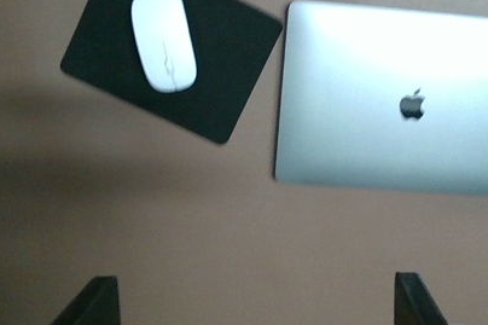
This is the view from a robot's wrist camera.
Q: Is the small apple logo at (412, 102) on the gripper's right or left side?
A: right
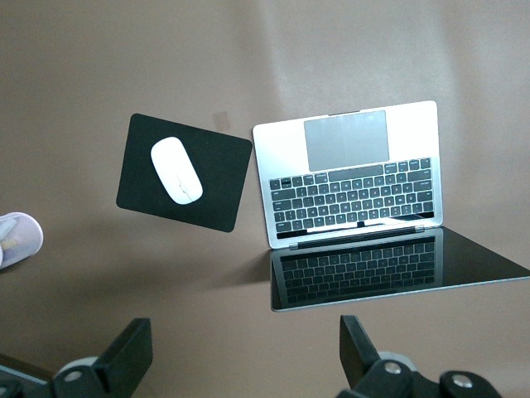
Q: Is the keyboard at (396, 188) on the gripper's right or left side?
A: right
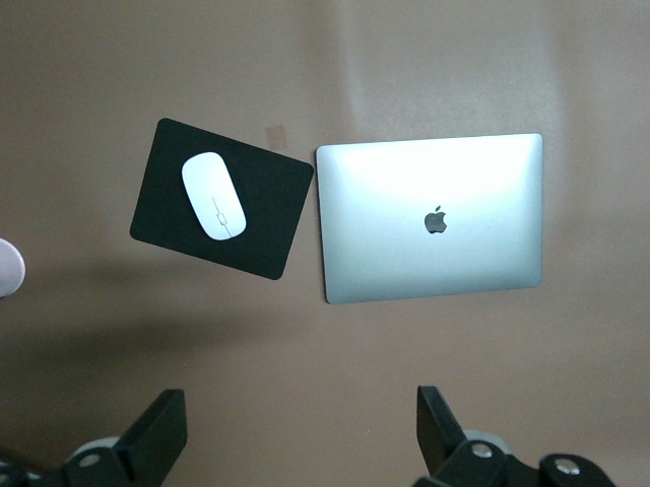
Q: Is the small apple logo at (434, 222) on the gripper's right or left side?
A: right
